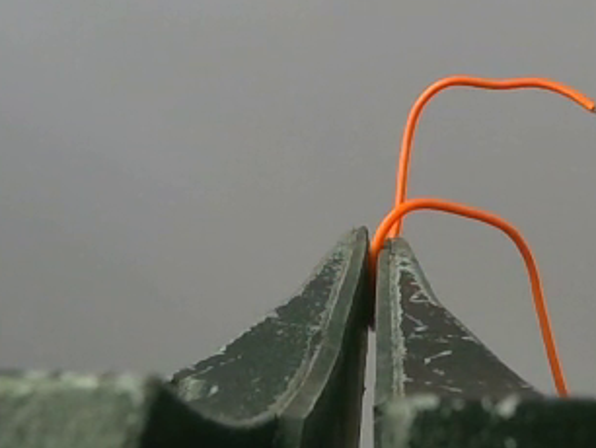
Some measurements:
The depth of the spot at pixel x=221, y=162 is 68.2cm.
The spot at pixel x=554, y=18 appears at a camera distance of 65.8cm.
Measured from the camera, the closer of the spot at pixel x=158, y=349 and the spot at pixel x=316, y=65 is the spot at pixel x=316, y=65.
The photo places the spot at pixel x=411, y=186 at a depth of 72.2cm.
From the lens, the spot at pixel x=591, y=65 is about 68.4cm away.
